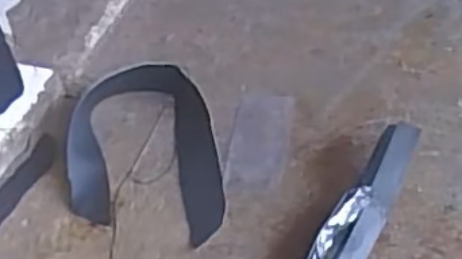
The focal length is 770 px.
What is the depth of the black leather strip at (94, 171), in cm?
65.2
